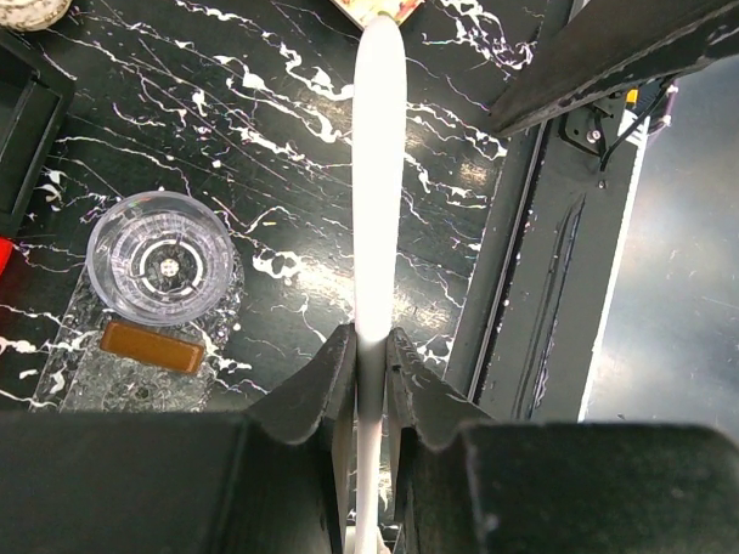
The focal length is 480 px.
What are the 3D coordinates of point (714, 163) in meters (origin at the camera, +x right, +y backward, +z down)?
(0.435, -0.586, -0.144)

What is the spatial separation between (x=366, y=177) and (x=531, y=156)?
0.422 m

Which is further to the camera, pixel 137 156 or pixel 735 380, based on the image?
pixel 735 380

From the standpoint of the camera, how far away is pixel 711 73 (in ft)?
1.947

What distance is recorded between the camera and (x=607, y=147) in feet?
1.708

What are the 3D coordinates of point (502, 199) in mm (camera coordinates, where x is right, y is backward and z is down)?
(137, -485, -79)

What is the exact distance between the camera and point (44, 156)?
1.102 feet

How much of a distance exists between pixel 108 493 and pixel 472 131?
0.490m

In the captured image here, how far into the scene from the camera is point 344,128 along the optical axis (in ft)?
1.424

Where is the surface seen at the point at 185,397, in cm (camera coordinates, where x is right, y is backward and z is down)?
(-12.1, -31.2, 8.0)

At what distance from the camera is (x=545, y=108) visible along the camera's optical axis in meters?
0.125

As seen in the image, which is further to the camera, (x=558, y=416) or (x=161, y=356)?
(x=558, y=416)

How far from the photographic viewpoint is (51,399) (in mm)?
348

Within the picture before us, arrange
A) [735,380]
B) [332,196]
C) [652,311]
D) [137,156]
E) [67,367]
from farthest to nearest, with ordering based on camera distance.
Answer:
[735,380] > [652,311] > [332,196] > [137,156] > [67,367]

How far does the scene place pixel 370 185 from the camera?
131mm

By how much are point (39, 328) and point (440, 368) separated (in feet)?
1.086

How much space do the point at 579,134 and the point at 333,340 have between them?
18.89 inches

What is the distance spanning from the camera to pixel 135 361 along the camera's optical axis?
0.302 metres

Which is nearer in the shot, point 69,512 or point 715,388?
point 69,512

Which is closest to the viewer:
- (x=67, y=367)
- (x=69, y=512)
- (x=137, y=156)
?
(x=69, y=512)

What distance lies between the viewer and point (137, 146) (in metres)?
0.378

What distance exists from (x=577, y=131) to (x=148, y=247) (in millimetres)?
442

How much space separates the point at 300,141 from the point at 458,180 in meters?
0.159
